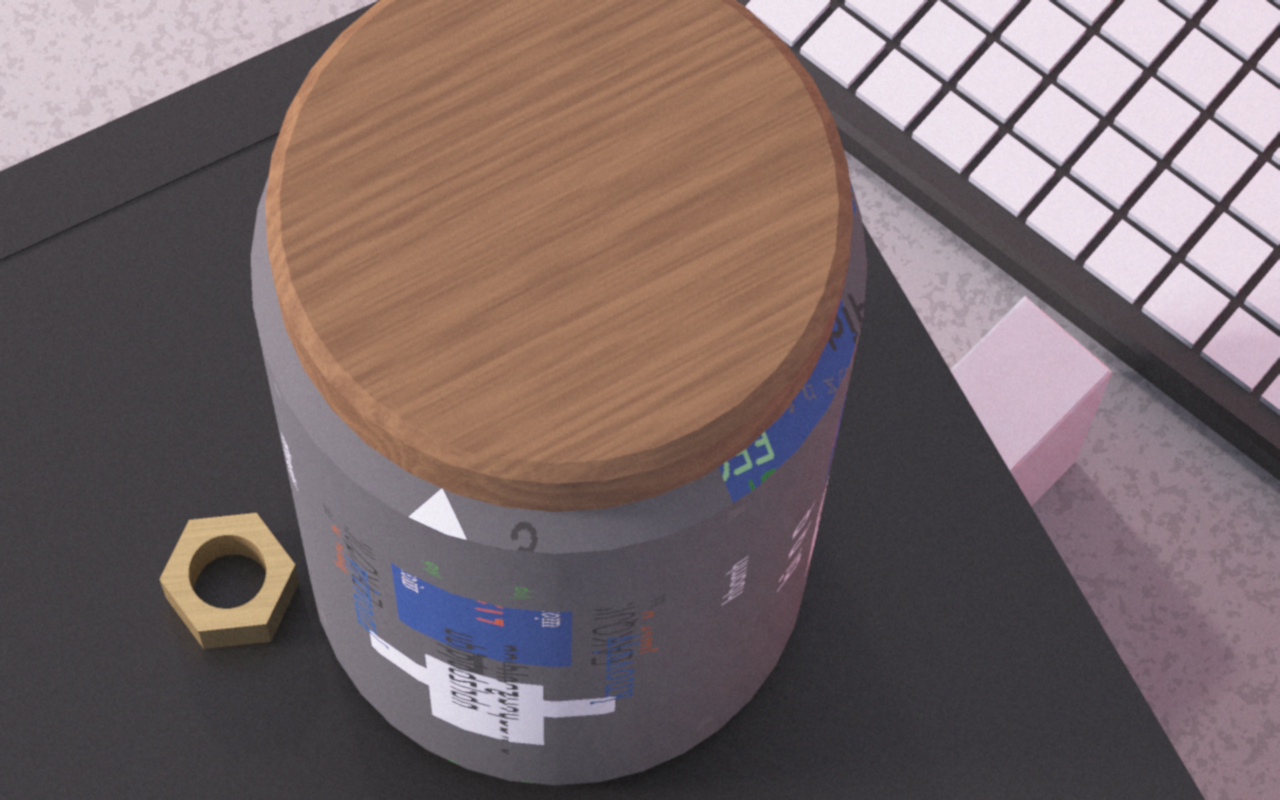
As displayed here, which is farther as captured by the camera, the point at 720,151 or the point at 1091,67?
the point at 1091,67

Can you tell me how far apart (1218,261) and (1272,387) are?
1.45 inches

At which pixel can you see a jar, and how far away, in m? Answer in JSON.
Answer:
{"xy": [558, 366], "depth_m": 0.448}

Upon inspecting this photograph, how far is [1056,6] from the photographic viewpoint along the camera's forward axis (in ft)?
3.100

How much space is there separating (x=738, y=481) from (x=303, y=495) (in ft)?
0.242

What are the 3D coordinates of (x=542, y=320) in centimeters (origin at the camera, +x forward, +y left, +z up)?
(45.0, 1.2, 1.0)

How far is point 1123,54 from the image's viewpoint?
37.02 inches

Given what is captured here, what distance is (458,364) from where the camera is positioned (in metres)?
0.448

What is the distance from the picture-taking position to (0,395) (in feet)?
1.967

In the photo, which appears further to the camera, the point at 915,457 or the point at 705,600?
the point at 915,457

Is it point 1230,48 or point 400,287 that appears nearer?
point 400,287

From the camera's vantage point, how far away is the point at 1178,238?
918 mm

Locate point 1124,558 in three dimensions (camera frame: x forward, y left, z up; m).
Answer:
(0.904, -0.124, -0.041)

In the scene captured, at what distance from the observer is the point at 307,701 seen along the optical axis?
0.582 m

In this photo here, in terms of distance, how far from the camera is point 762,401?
1.472ft

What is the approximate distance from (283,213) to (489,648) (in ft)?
0.267

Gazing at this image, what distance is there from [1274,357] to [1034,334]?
8.4 cm

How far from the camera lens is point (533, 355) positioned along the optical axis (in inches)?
17.67
